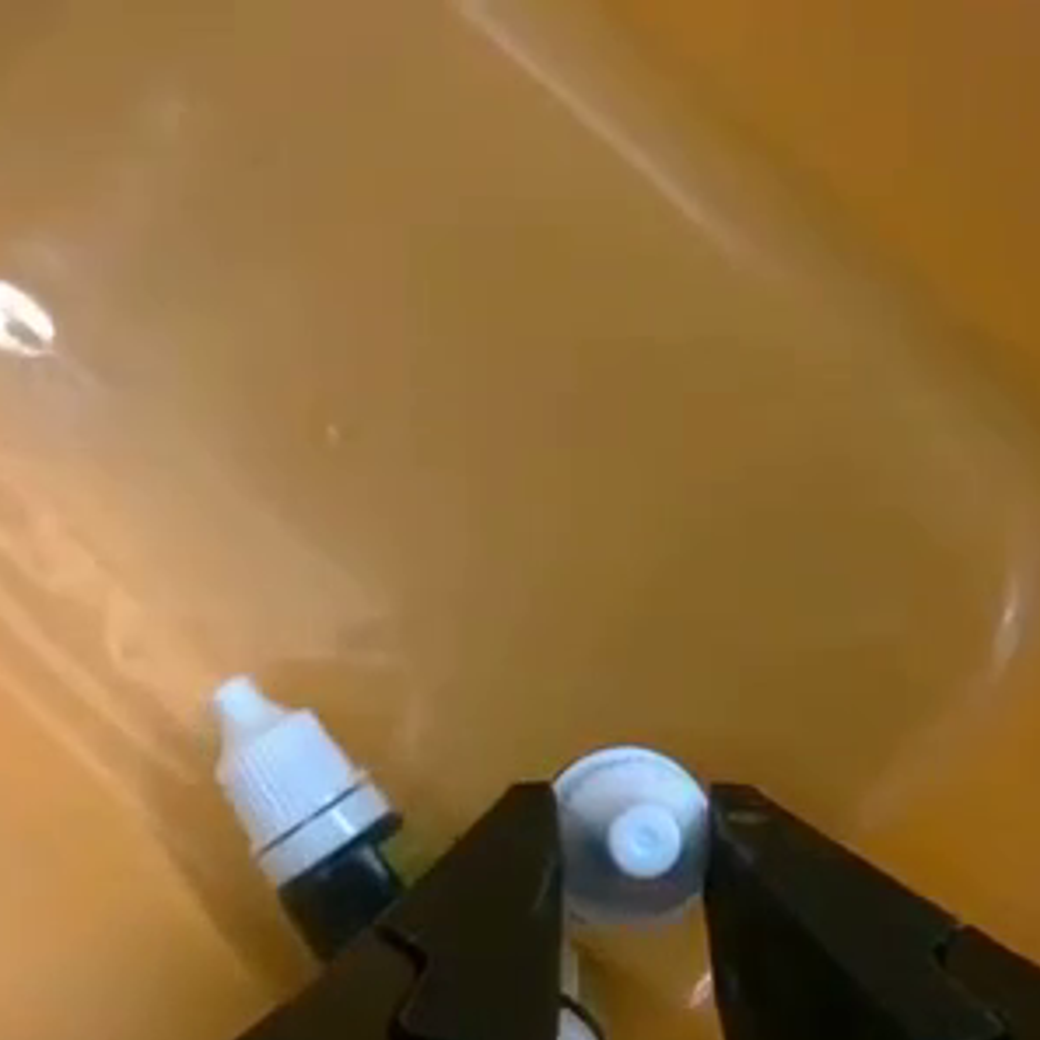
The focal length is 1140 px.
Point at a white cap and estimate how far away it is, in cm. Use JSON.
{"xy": [309, 803], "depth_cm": 13.8}
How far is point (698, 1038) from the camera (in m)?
0.14
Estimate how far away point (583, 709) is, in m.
0.15
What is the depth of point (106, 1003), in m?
0.12
